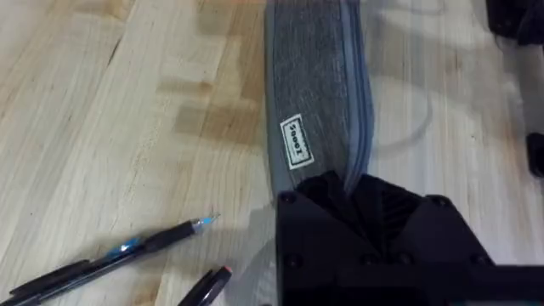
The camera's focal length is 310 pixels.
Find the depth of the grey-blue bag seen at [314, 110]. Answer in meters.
0.209 meters

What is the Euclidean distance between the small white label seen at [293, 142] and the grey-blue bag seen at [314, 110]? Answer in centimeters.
2.8 centimeters

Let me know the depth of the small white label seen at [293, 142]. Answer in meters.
0.223 meters

